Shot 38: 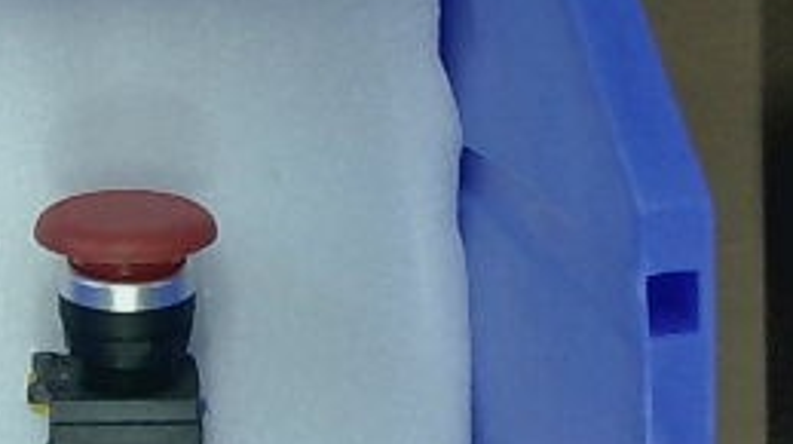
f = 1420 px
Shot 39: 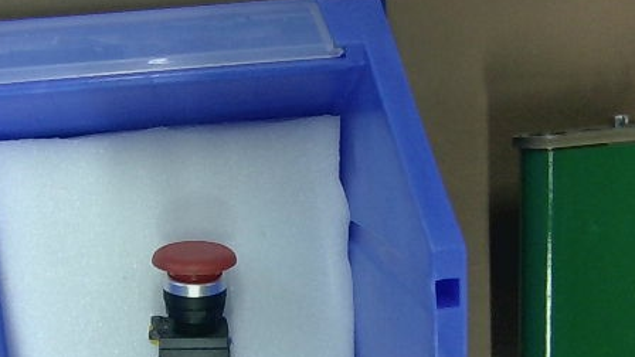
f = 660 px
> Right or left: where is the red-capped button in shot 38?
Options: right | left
left
